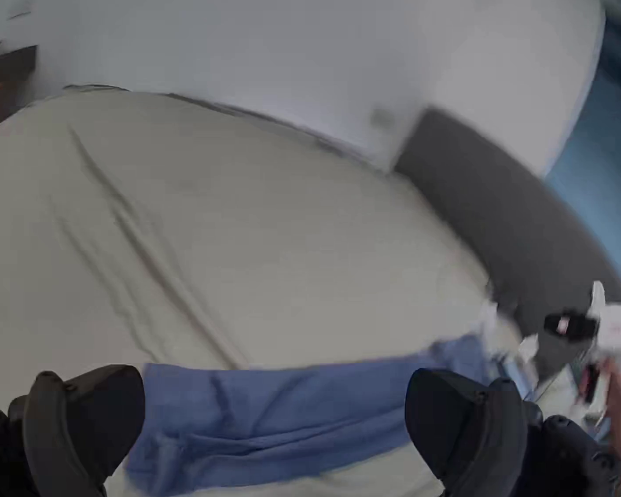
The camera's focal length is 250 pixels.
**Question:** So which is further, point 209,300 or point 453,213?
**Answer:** Point 453,213

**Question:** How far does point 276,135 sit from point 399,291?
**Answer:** About 37.2 inches

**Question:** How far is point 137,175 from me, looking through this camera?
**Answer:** About 18.2 inches

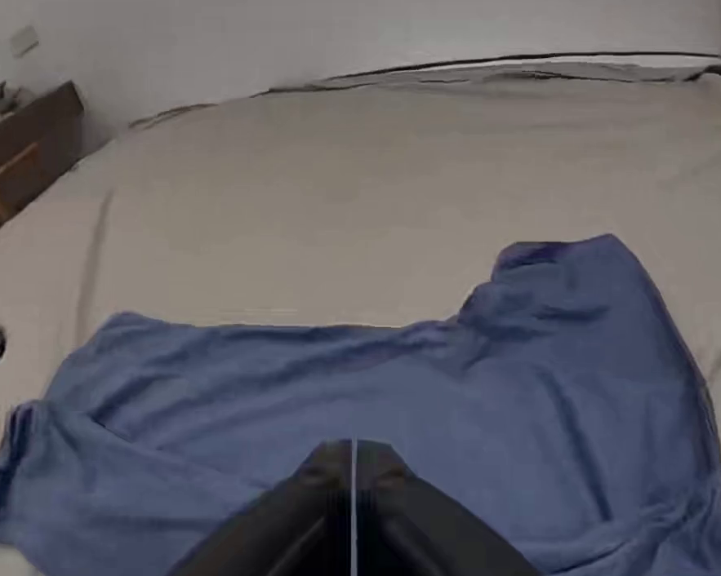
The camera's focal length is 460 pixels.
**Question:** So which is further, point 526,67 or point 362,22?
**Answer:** Point 362,22

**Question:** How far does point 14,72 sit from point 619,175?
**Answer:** About 87.5 inches

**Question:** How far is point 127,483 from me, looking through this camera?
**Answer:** About 14.2 inches

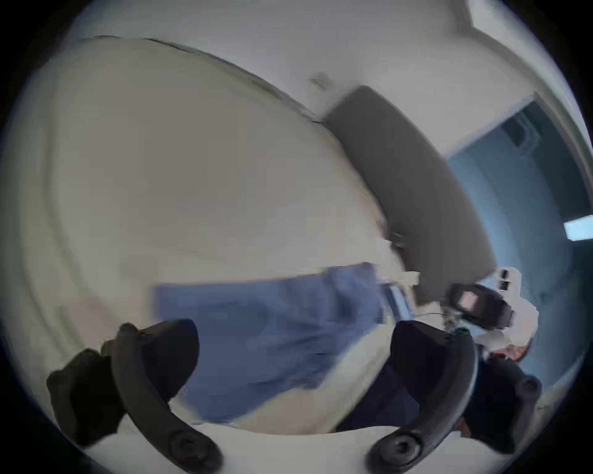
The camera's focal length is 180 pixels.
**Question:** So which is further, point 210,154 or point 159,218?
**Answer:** Point 210,154

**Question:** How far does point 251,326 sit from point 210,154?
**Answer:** About 11.2 inches

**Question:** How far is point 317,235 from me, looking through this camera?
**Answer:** About 14.7 inches

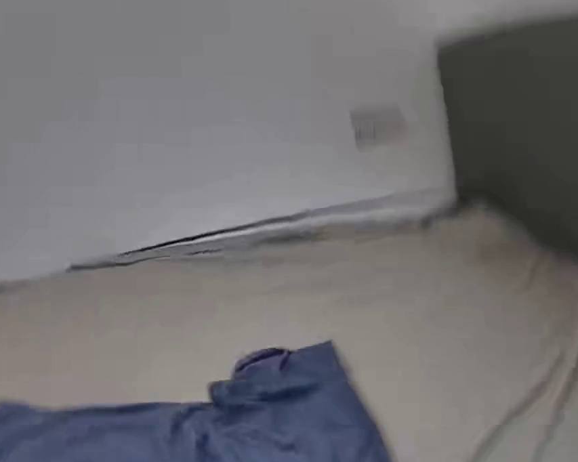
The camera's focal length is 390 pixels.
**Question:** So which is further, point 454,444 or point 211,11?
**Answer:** Point 211,11

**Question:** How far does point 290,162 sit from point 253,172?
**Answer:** About 5.0 inches

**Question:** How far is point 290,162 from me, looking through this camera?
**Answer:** About 50.9 inches

